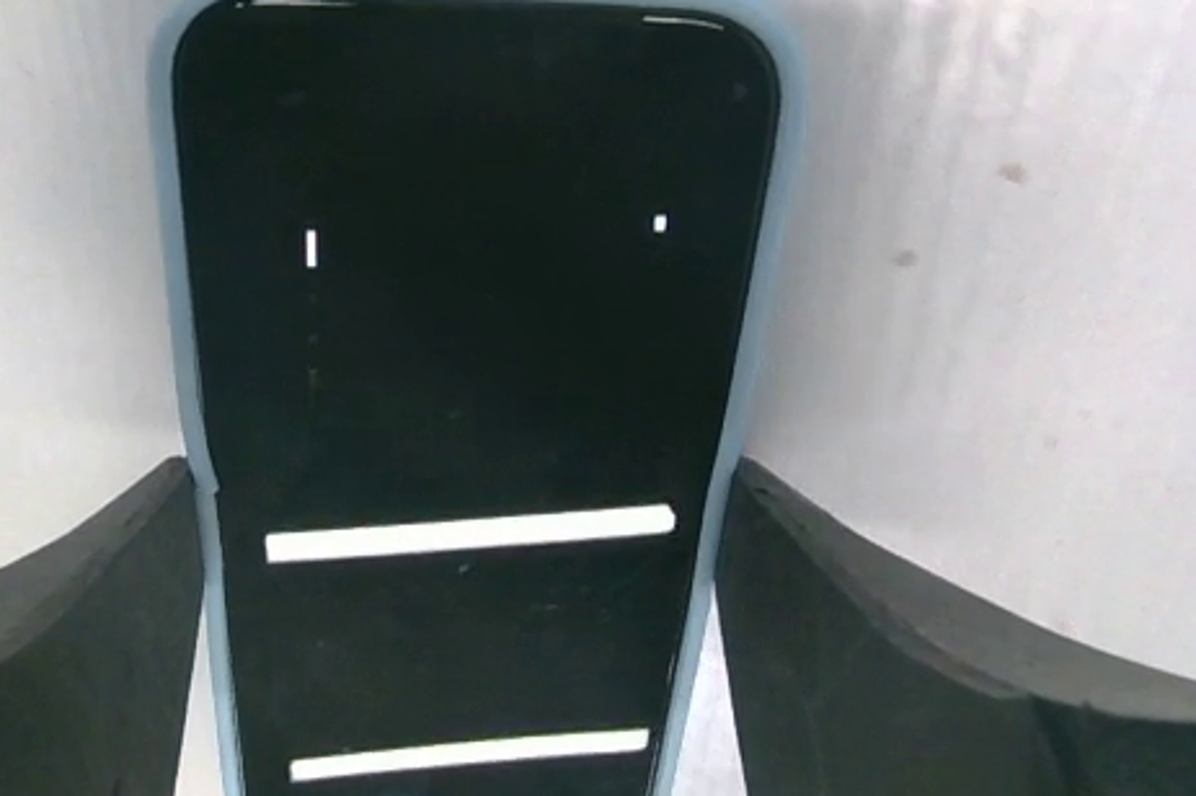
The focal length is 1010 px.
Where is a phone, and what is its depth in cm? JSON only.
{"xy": [479, 179], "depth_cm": 11.7}
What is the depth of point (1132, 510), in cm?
14.4
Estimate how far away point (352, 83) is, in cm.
11.3
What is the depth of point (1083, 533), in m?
0.147
